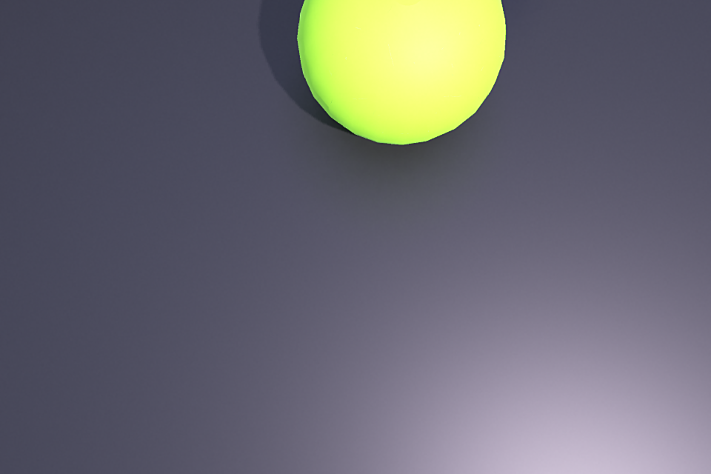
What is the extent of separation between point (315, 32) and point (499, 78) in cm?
10.1

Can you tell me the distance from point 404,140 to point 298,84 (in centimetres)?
7.0

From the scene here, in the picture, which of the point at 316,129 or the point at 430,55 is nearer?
the point at 430,55

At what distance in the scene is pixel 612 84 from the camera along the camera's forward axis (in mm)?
296

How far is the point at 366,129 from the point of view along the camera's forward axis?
0.250 meters

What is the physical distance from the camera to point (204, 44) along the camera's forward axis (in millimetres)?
301

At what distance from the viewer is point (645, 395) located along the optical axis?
27.3cm

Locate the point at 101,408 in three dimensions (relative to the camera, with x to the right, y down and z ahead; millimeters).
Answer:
(-107, 72, 273)

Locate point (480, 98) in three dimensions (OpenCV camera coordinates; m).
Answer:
(0.048, -0.053, 0.248)

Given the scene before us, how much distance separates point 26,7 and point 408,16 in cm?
19.4

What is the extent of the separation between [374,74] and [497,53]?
4.9cm

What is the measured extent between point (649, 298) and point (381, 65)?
0.156m

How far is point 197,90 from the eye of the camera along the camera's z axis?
0.297 m

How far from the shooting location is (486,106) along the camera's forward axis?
295 mm

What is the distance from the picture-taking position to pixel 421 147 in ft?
0.957

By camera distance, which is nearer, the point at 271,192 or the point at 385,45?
the point at 385,45

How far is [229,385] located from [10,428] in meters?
0.093

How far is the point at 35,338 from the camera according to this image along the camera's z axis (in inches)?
10.97

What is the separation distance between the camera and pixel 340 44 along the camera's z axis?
229 mm

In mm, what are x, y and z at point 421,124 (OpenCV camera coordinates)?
(25, -42, 243)

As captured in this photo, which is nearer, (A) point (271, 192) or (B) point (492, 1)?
(B) point (492, 1)
